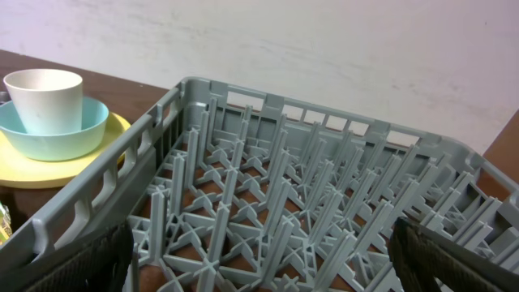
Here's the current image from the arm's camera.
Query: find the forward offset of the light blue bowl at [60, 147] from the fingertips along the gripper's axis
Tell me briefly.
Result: Approximately 8.1 inches.
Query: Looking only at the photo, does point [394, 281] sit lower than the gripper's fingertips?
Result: Yep.
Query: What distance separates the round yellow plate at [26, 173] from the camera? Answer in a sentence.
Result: Its depth is about 11.7 inches.
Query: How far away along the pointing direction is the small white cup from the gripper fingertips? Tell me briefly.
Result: The small white cup: 8.6 inches.
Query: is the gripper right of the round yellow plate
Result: yep
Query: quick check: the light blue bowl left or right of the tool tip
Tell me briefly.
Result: Confirmed: left.
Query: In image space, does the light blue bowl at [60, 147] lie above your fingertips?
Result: Yep.
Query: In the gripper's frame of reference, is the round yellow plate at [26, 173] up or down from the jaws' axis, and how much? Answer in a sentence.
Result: Move 3.3 inches down.
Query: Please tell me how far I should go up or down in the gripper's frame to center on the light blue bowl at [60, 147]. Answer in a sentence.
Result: Shift 2.3 inches down.
